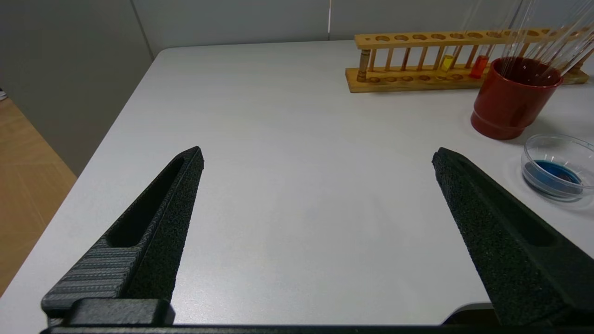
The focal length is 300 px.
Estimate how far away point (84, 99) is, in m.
0.786
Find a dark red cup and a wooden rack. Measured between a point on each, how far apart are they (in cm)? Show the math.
Dark red cup: at (514, 95), depth ≈ 37.9 cm
Wooden rack: at (370, 78), depth ≈ 53.3 cm
Difference across the image ≈ 16.0 cm
Depth difference = 53.3 - 37.9 = 15.4 cm
Total distance = √(difference across the image² + depth difference²) = √(16.0² + 15.4²) = 22.2 cm
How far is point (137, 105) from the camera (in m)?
0.515
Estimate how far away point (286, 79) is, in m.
0.545
